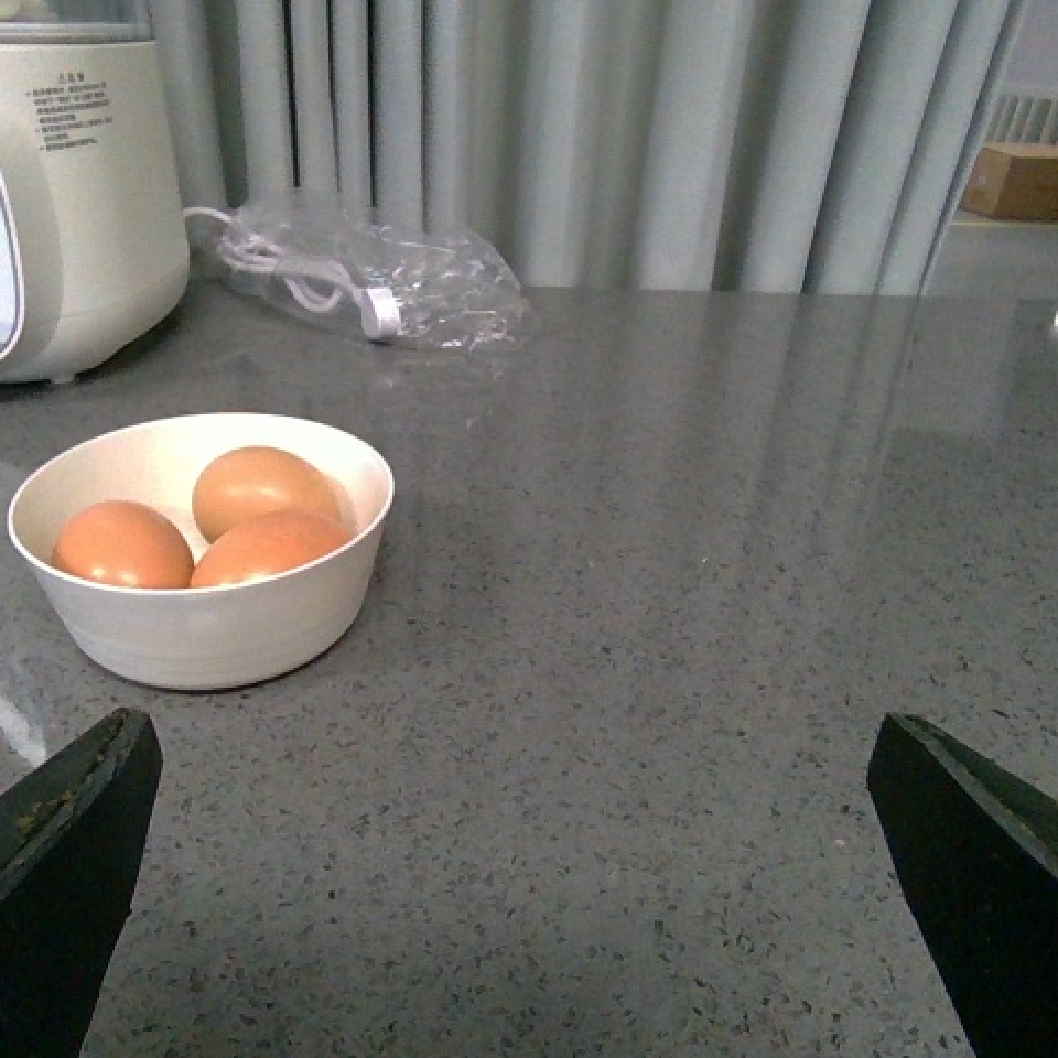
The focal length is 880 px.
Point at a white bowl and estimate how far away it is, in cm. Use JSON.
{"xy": [241, 633], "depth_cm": 24.3}
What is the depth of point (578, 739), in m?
0.251
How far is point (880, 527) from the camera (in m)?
0.360
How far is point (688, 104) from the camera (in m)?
0.618
